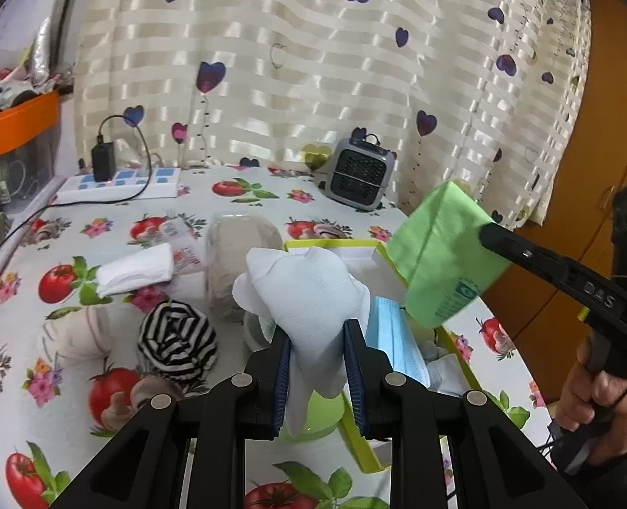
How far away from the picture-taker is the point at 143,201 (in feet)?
1.300

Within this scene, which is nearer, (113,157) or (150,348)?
(150,348)

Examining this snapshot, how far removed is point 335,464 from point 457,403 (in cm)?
17.5

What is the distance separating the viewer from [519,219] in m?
0.765

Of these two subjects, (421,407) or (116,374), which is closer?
(421,407)

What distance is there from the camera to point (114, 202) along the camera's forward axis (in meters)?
0.372

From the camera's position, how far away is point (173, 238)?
0.936ft

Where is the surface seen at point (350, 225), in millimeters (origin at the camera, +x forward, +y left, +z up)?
(487, -69, 54)

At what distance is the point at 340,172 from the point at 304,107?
169 mm

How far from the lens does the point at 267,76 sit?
1.422ft

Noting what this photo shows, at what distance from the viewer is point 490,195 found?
801 millimetres

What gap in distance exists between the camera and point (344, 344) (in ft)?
0.353

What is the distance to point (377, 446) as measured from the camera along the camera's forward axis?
19.1cm

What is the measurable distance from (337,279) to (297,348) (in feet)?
0.119

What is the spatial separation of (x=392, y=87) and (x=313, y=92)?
193 mm

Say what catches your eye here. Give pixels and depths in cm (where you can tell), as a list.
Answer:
- beige rolled sock (76, 333)
- yellow-rimmed box (359, 437)
- black-and-white striped sock (176, 346): 20.4 cm
- power strip (120, 180): 38.1 cm
- clear jar (237, 263)
- green cloth (442, 259): 18.8 cm

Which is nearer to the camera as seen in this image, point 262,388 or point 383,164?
point 262,388

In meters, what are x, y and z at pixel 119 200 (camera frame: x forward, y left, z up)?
(0.380, 0.344, 0.097)
